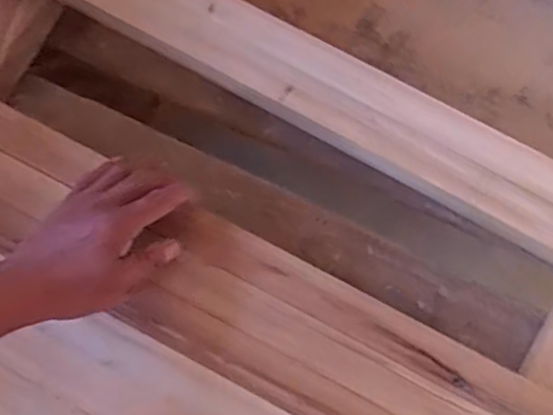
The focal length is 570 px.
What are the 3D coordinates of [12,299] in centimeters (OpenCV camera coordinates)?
(-18.0, 6.4, 45.2)

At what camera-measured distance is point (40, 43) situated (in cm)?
74.0

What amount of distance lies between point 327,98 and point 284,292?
18.4 centimetres

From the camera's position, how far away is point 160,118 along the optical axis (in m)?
0.753

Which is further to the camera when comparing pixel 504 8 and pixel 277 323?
pixel 504 8

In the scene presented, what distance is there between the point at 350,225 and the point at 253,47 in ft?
0.700

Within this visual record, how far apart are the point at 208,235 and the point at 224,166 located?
0.140 m

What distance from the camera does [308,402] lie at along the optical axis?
0.513 metres

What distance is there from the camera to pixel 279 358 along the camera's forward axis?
522 mm

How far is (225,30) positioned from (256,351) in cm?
31.8

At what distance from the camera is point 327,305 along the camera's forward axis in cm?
51.7

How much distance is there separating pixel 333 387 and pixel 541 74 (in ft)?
1.358

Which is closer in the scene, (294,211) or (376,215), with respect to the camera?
(294,211)

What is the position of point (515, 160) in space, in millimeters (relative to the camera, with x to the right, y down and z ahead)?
(228, -44, 507)

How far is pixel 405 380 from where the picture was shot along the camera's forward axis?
49.5 cm

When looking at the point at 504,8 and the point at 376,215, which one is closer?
the point at 504,8

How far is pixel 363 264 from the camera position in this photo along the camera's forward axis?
0.614 m

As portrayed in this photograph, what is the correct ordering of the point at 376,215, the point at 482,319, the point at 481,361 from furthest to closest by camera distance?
the point at 376,215 > the point at 482,319 > the point at 481,361

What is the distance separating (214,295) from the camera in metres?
0.529

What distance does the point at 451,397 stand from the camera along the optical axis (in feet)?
1.586

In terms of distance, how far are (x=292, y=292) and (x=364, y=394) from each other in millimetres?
110

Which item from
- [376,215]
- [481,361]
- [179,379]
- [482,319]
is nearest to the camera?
[481,361]

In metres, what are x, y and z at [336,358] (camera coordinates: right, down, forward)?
(0.057, 0.133, 0.512)
